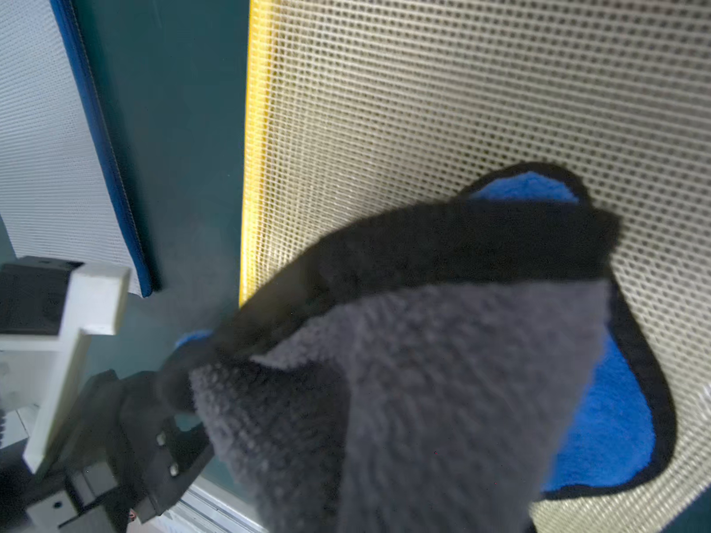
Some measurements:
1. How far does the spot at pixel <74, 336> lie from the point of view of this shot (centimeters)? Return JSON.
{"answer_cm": 13.4}
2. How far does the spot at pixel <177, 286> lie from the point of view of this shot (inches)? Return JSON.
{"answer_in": 9.1}
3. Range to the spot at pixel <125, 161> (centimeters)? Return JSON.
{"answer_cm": 21.1}
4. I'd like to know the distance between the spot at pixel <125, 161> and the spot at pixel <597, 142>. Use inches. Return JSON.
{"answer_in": 10.8}
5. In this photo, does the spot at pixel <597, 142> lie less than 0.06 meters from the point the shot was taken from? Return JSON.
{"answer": false}
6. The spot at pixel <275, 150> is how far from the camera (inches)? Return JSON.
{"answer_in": 6.3}
